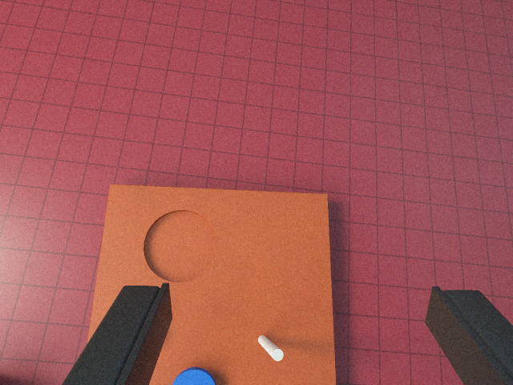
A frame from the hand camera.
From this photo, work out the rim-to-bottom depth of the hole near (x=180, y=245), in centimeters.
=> 0.4
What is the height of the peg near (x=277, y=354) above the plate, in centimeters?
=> 6.4
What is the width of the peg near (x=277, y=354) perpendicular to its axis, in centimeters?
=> 0.6
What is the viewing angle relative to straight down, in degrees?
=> 18
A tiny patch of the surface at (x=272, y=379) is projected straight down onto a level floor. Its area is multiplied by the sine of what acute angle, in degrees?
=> 90
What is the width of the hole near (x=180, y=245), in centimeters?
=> 5.2
